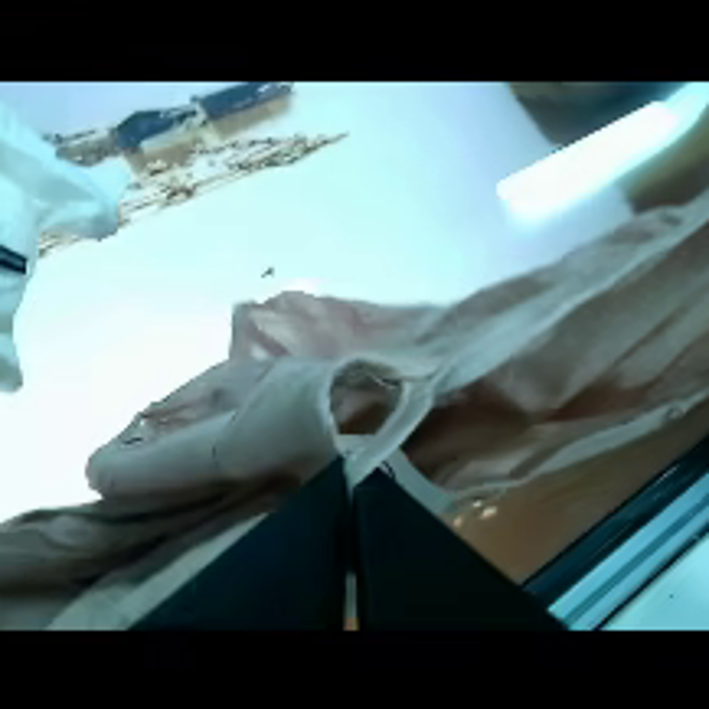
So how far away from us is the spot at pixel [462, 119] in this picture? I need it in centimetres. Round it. 82 cm
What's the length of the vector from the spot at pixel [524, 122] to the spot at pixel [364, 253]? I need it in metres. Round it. 0.25 m
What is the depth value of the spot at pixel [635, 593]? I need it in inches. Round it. 26 in
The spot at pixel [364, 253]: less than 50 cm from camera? no
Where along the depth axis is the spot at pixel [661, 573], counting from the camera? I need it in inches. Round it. 27 in
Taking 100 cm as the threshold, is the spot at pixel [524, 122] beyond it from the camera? no
